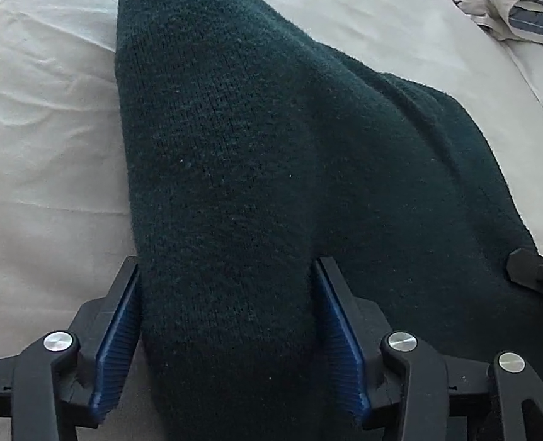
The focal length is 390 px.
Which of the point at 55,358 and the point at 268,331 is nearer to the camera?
the point at 55,358

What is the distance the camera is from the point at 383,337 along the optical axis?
0.287 ft

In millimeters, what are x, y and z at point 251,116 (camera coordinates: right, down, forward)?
(-7, -36, 133)

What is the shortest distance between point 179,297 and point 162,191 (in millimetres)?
37

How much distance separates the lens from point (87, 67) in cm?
18.4

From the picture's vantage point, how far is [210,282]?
0.365 ft

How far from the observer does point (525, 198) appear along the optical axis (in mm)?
438

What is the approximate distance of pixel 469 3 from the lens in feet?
3.026

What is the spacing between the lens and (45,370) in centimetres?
6.6

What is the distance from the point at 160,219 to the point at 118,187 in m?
0.052

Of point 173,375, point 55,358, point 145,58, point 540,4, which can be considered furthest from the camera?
point 540,4

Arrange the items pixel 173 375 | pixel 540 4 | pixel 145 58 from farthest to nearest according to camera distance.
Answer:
pixel 540 4 → pixel 145 58 → pixel 173 375

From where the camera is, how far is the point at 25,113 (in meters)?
0.152

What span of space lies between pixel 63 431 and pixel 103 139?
145 millimetres

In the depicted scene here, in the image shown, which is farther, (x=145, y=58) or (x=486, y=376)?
(x=145, y=58)

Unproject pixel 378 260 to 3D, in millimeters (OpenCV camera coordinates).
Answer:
(47, 18, 166)

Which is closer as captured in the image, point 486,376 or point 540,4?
point 486,376

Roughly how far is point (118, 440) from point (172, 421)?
0.031 meters

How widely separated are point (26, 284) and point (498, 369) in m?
0.147

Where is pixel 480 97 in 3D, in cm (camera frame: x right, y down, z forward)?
(35.1, -18.8, 55.4)

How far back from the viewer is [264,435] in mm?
105

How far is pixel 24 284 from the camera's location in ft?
0.391

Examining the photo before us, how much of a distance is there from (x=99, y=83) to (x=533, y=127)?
83.3cm
